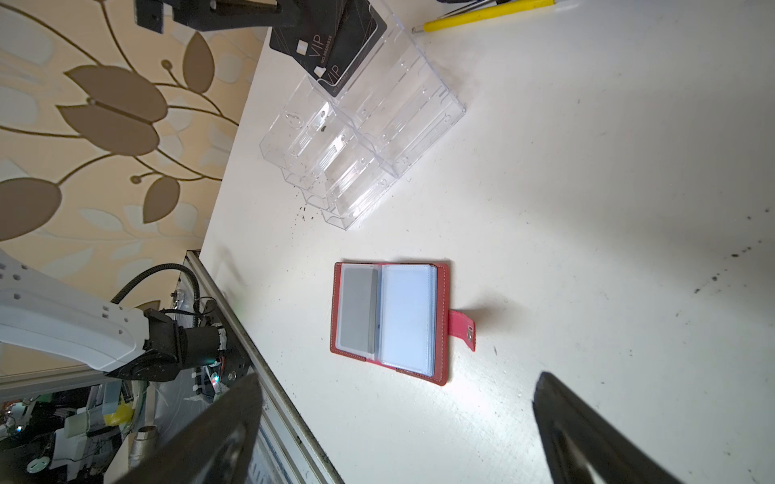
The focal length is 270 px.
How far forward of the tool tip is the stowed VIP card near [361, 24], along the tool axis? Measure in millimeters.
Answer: 234
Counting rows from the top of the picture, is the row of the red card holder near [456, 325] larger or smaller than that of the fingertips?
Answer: smaller
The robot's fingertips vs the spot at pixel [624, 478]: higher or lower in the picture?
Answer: higher
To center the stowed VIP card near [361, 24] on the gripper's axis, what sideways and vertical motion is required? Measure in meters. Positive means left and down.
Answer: (0.031, -0.139)
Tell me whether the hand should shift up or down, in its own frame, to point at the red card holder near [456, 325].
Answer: down
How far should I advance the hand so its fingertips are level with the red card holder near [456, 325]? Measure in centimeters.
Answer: 12.4
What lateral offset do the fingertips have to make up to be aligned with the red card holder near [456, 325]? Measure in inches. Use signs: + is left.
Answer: -2.2
